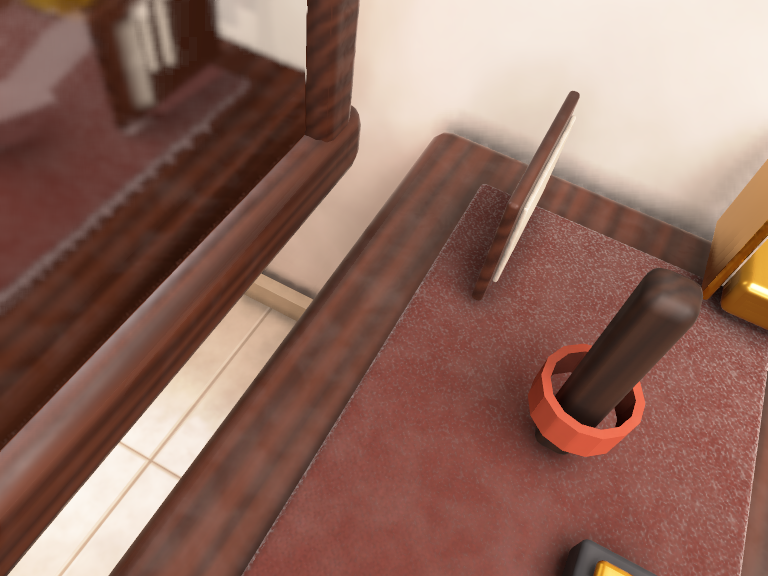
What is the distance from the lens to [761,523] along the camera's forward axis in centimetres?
74.2

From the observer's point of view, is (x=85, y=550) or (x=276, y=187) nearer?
(x=276, y=187)

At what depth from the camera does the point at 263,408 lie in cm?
75.5

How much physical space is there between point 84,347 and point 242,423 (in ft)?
0.698

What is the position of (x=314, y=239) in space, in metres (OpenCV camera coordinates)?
(-0.181, -0.126, 1.606)

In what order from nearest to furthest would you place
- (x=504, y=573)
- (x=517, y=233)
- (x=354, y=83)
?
(x=504, y=573)
(x=517, y=233)
(x=354, y=83)

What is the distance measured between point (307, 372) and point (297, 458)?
0.114m

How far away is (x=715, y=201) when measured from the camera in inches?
39.82

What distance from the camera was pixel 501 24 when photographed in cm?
96.9

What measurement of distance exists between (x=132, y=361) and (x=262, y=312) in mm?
1176

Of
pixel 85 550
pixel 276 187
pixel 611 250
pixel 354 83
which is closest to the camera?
pixel 276 187

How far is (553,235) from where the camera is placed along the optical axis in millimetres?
954

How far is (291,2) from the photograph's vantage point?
0.669 meters

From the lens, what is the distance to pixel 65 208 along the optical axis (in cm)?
49.6

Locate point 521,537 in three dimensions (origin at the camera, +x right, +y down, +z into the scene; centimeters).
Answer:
(15.1, 27.4, 67.8)

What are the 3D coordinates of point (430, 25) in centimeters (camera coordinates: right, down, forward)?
(7.7, -43.6, 102.6)

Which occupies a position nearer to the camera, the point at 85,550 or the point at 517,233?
the point at 517,233

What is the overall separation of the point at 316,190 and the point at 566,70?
439 mm

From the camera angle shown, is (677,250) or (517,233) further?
(677,250)

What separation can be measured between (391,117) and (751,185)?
62.9 cm

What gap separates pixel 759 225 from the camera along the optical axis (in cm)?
78.8

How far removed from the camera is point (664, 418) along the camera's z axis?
786 millimetres

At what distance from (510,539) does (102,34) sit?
2.023 ft
